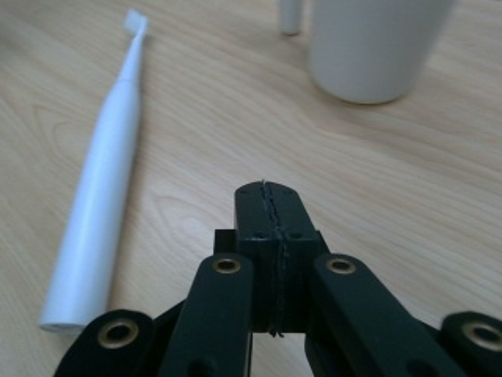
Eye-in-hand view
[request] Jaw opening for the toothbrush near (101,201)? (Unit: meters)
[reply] It's about 0.024 m across.
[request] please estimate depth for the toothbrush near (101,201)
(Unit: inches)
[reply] Its depth is about 6.6 in.
